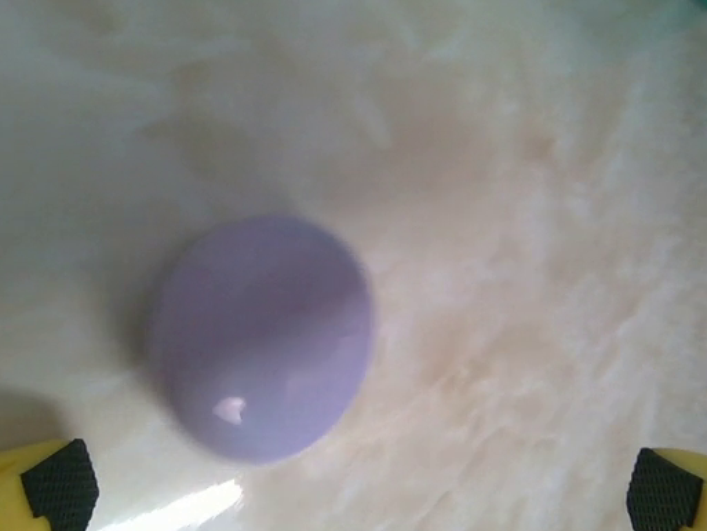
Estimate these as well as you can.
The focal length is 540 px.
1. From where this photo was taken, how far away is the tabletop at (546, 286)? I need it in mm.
204mm
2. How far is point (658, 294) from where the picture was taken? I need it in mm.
287mm
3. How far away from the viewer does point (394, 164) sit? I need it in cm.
14.4cm
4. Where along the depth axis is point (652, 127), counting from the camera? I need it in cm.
25.8cm
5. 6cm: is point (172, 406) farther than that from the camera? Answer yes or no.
Yes
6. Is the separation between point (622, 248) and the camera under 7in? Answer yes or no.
No
